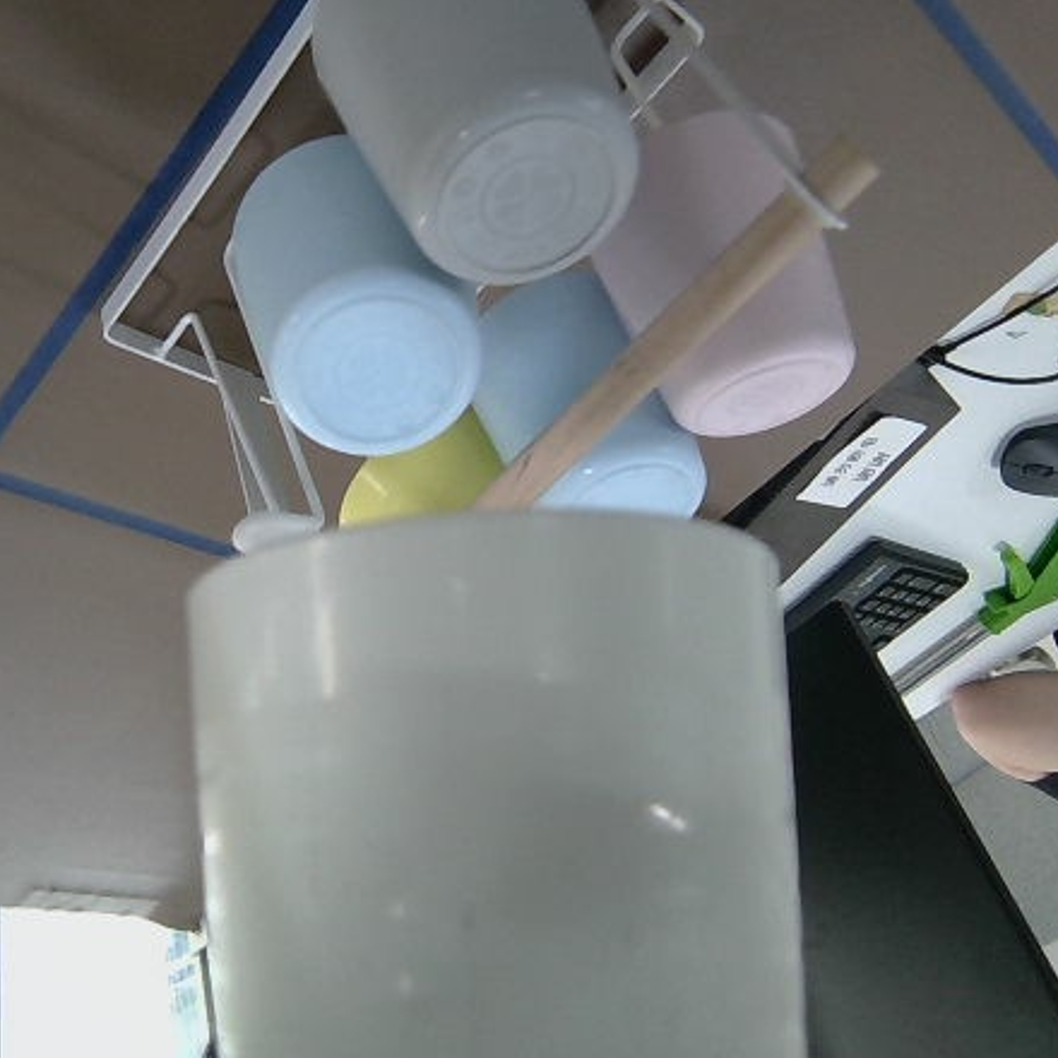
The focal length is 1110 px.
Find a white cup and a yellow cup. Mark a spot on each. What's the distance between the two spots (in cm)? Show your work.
White cup: pixel (460, 58), depth ≈ 24.8 cm
Yellow cup: pixel (434, 479), depth ≈ 40.7 cm
Difference across the image ≈ 9.4 cm
Depth difference = 40.7 - 24.8 = 15.9 cm
Straight-line distance = √(difference across the image² + depth difference²) = √(9.4² + 15.9²) = 18.5 cm
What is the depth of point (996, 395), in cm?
82.1
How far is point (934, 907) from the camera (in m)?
0.600
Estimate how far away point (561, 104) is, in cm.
24.5
